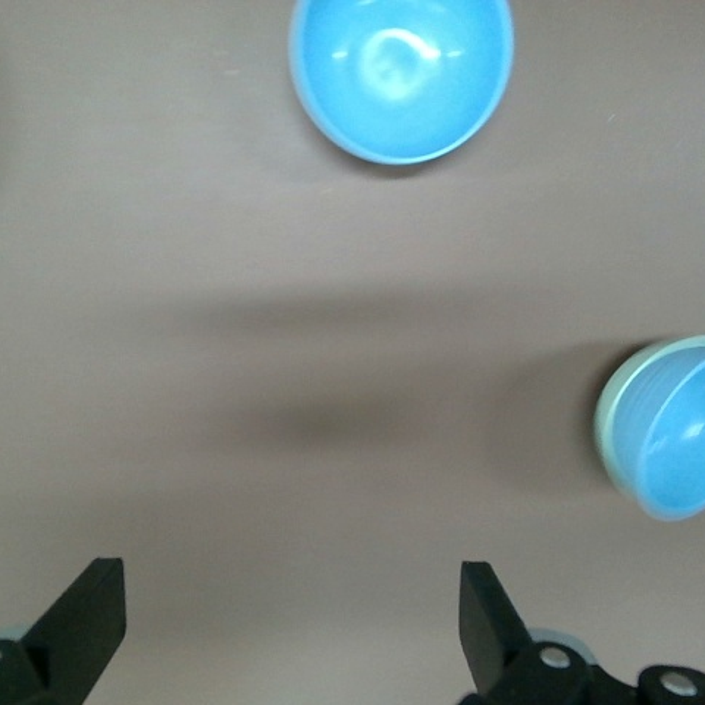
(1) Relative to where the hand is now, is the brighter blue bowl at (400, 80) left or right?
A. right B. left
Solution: A
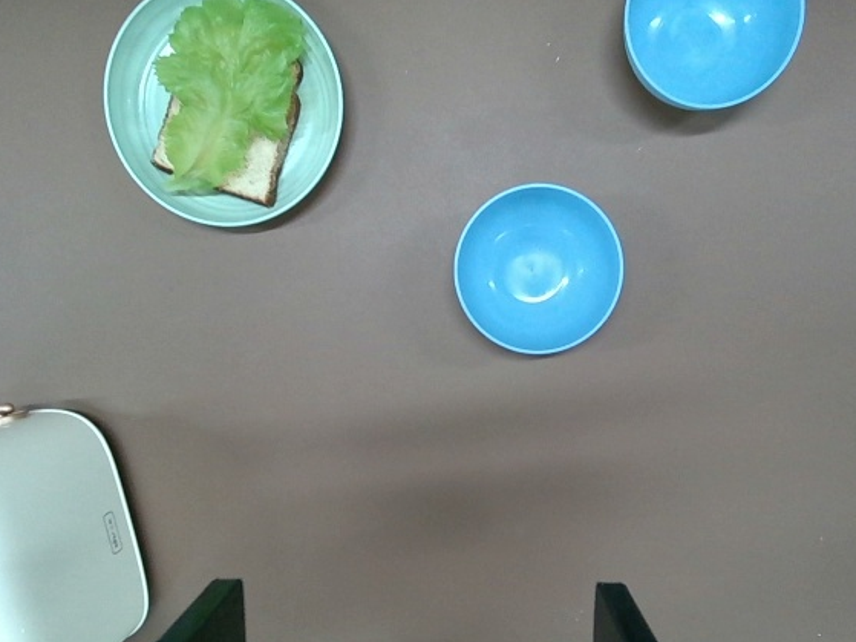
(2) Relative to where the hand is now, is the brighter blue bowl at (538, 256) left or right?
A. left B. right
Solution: B
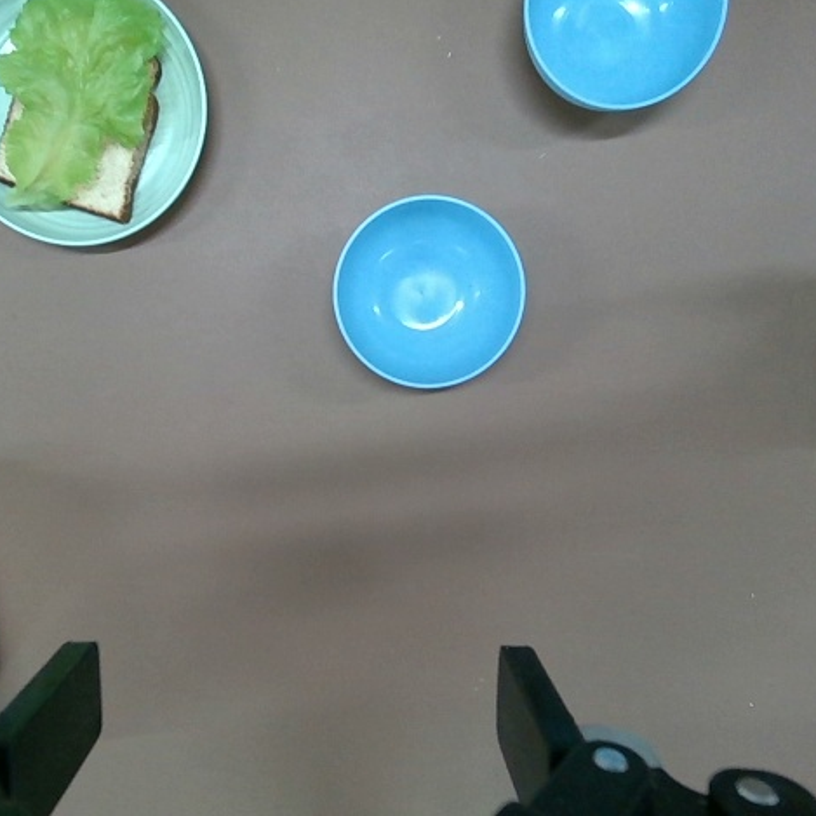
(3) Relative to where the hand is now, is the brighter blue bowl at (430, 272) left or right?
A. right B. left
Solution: A
